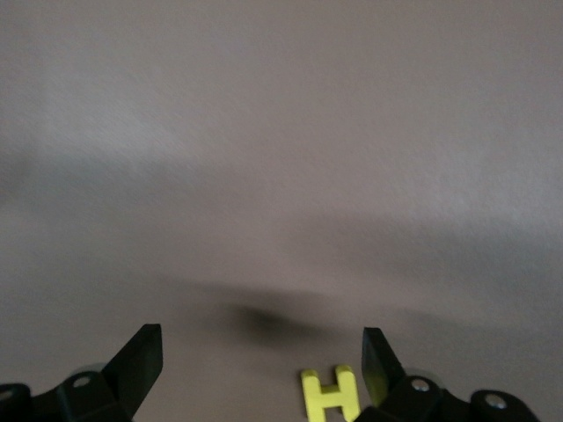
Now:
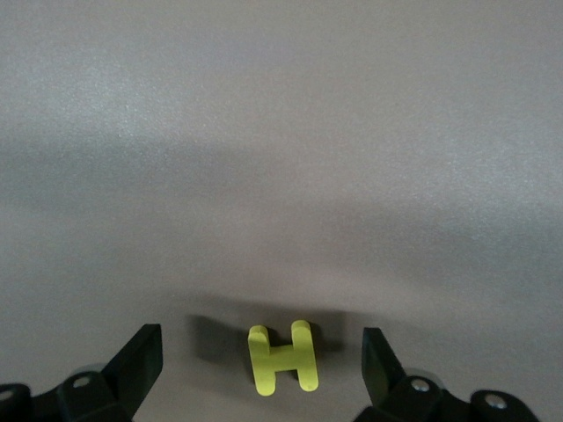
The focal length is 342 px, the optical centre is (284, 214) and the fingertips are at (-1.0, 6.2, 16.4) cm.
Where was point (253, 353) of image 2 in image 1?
[307, 394]
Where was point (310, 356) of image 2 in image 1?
[353, 394]
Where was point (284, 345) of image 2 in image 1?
[331, 385]
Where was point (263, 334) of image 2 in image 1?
[315, 377]
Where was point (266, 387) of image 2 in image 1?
[318, 420]
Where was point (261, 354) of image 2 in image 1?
[313, 393]
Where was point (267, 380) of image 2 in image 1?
[318, 415]
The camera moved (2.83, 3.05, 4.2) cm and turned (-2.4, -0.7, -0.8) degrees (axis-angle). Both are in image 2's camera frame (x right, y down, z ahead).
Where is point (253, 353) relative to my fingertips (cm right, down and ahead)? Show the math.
Same point in image 1: (307, 394)
Lens distortion: small
Without the rotation = (307, 394) rotated by (2.4, 0.7, 0.8) degrees = (308, 377)
Disparity in x = 308 - 253 = 55 px
Pixels from centre = 308 - 284 = 24 px
Depth = (focal length * move right - pixels from centre * move ahead) / disparity = (342 * 2.83 - 24 * 4.2) / 55 = (967.86 - 100.8) / 55 = 867.06 / 55 = 15.8 cm
Right of the camera = (x - centre x) * depth / focal length = (253 - 284) * 15.8 / 342 = -1.4 cm
Down from the camera = (y - centre y) * depth / focal length = (353 - 214) * 15.8 / 342 = 6.4 cm
From the fingertips = (right, down, depth) - fingertips = (-1.4, 6.4, 15.8) - (-1.0, 6.2, 16.4) = (-0.4, 0.2, -0.6) cm
Between the fingers? yes
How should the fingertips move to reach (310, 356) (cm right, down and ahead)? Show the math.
Same point in image 1: (353, 394)
Lens distortion: small
Without the rotation = (353, 394) rotated by (2.4, 0.7, 0.8) degrees = (353, 377)
Disparity in x = 353 - 310 = 43 px
Pixels from centre = 353 - 284 = 69 px
Depth = (focal length * move right - pixels from centre * move ahead) / disparity = (342 * 2.83 - 69 * 4.2) / 43 = (967.86 - 289.8) / 43 = 678.06 / 43 = 15.8 cm
Right of the camera = (x - centre x) * depth / focal length = (310 - 284) * 15.8 / 342 = 1.2 cm
Down from the camera = (y - centre y) * depth / focal length = (356 - 214) * 15.8 / 342 = 6.6 cm
From the fingertips = (right, down, depth) - fingertips = (1.2, 6.6, 15.8) - (-1.0, 6.2, 16.4) = (2.2, 0.4, -0.6) cm
Between the fingers? maybe
